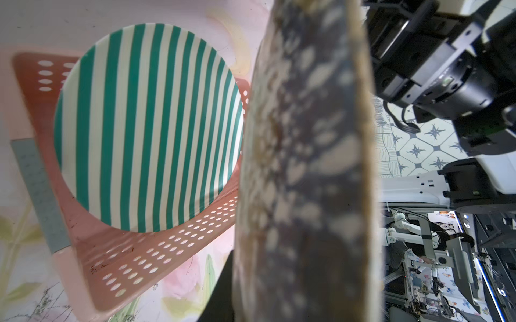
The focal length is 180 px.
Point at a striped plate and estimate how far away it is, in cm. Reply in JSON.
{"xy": [149, 120], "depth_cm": 20.9}
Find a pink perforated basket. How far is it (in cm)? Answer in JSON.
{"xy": [113, 262], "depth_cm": 21.2}
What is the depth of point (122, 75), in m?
0.179
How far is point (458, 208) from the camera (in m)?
0.374
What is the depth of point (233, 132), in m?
0.333
